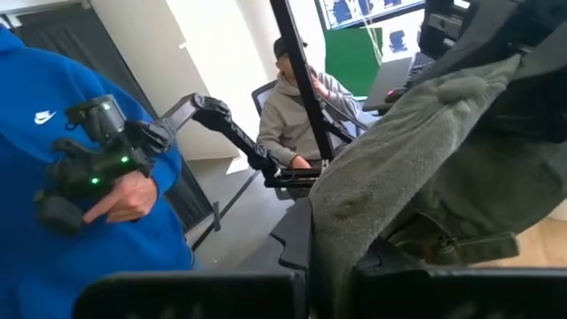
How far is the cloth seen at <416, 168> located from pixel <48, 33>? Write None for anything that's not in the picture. 2.23 m
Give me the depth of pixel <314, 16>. 3.53 m
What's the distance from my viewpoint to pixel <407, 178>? 0.08 m
